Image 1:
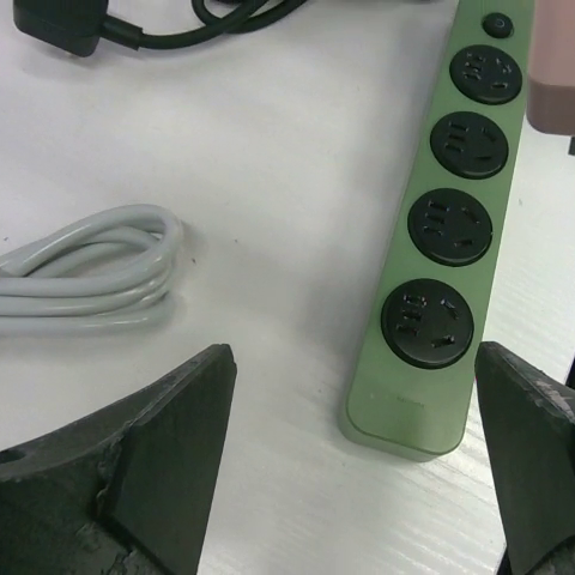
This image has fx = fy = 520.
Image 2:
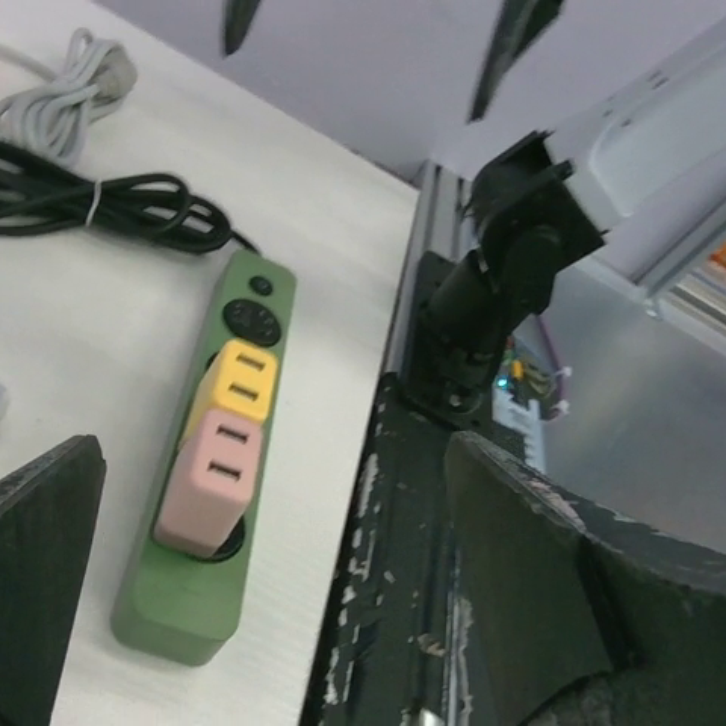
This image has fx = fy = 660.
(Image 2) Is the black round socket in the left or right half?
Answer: left
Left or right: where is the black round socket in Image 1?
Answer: right
